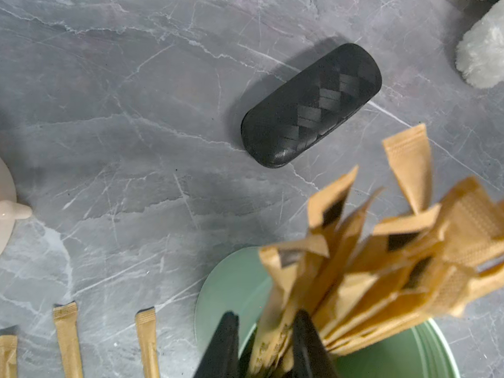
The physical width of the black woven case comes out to 0.057 m.
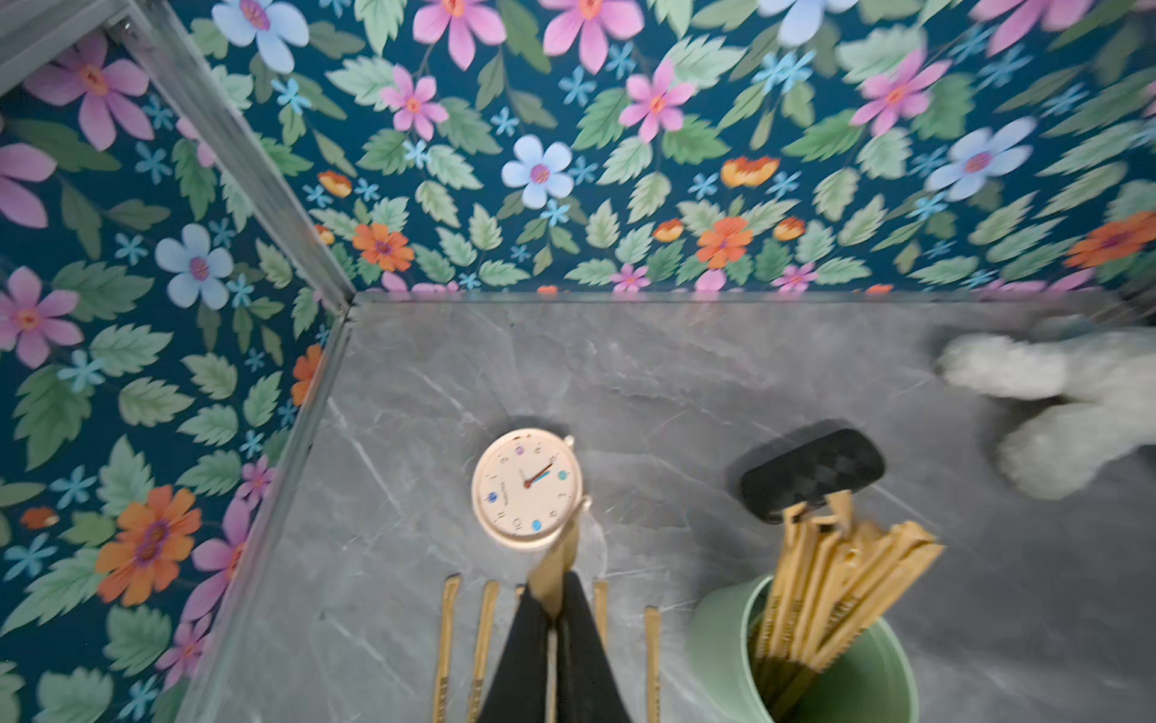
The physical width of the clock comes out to 0.125 m.
